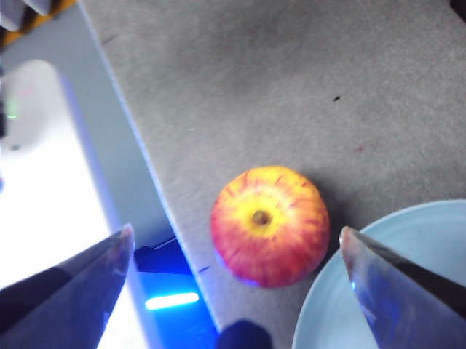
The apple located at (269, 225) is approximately 0.07m in width.
